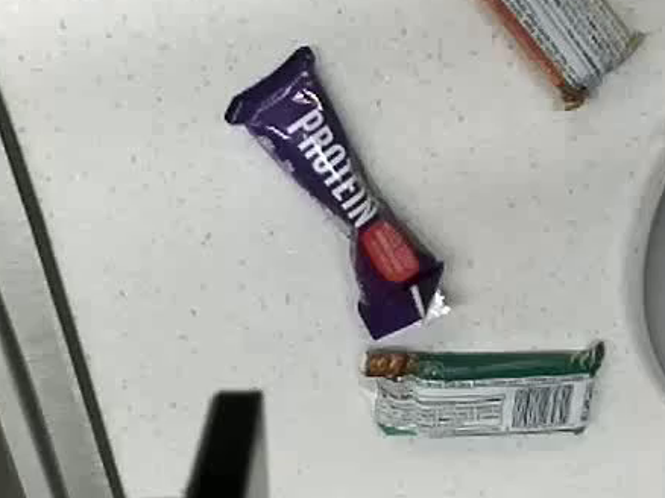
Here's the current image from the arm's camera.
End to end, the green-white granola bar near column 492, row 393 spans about 11.6 cm.
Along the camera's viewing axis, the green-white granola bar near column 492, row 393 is 57.5 cm out.
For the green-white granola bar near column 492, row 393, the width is 4.5 cm.
